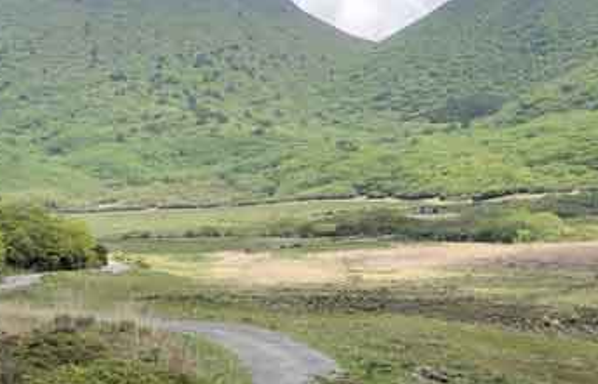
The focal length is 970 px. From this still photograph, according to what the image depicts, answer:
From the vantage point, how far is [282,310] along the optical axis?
52480mm

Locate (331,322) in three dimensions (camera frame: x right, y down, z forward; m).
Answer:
(1.47, 5.96, 44.42)

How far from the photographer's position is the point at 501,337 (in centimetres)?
4116

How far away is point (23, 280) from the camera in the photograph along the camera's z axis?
60788 mm

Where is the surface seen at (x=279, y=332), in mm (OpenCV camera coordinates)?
(-745, 5434, 37678)

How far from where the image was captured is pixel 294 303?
58.4 metres

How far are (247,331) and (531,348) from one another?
11.3 meters

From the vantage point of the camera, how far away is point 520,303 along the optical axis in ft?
197

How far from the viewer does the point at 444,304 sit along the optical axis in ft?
192

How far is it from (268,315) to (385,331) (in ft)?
25.1

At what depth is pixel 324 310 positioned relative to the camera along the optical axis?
5382cm

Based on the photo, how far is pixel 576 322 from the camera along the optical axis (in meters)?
51.1

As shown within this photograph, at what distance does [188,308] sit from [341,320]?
8.04m

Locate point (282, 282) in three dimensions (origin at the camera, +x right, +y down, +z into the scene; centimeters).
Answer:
(-124, 721, 7791)

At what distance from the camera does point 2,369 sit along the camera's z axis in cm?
1588

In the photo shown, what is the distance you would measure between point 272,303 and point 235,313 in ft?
39.5

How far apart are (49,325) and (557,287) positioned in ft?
162
